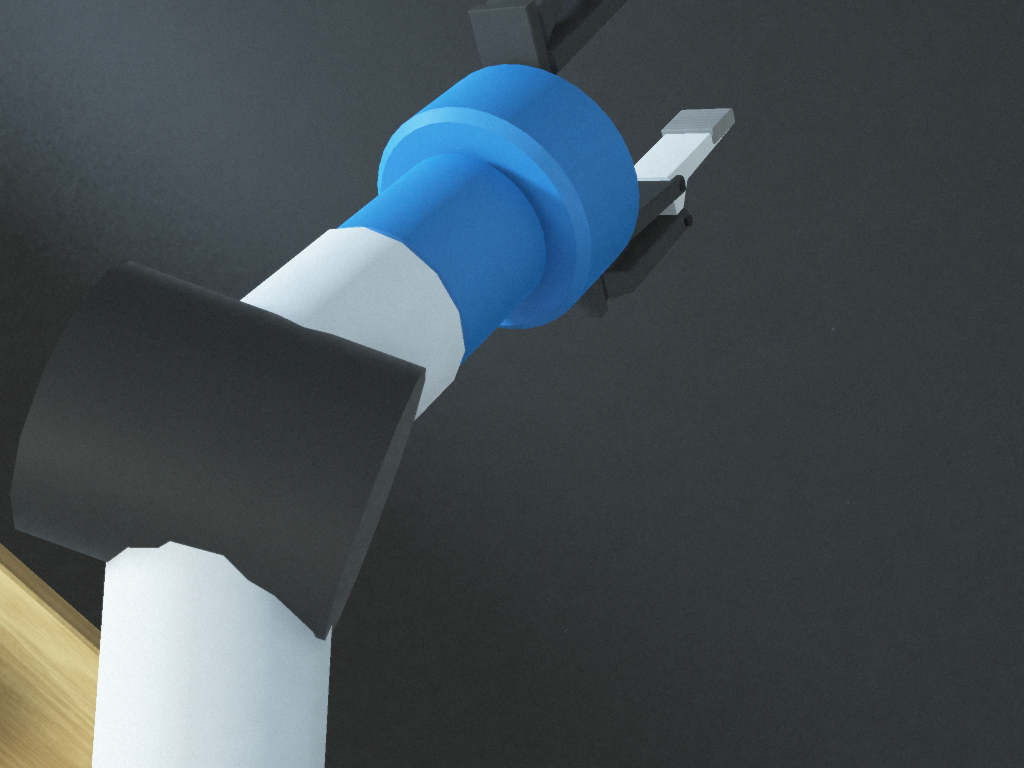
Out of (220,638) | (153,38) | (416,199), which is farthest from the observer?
(153,38)

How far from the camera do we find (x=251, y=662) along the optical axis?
12.95 inches

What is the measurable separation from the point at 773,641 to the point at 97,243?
762 millimetres

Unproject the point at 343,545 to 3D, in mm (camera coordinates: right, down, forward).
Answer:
(-39, 37, 323)

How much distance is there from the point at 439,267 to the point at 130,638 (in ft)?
0.428

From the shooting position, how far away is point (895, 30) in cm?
135.7

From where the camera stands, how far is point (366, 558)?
136.0 cm

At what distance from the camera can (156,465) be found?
0.323 m

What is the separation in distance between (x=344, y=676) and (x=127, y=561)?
1058 mm

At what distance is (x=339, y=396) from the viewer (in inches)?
13.04

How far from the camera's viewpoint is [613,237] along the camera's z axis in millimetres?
444

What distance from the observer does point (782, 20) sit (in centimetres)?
135.7

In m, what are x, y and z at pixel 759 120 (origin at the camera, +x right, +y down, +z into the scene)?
(0.240, -0.255, 1.358)

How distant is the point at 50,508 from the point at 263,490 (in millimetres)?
52

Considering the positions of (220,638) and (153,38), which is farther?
(153,38)

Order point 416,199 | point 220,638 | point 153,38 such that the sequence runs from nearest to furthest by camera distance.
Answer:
point 220,638, point 416,199, point 153,38

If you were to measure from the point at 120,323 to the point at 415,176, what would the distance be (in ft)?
0.394

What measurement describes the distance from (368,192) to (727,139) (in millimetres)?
352

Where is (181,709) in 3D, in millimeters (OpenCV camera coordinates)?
(-77, 75, 325)

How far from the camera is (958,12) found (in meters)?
1.357

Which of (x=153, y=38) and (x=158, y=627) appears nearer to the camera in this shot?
(x=158, y=627)

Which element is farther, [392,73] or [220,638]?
[392,73]

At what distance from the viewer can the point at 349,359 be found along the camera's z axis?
1.122 feet
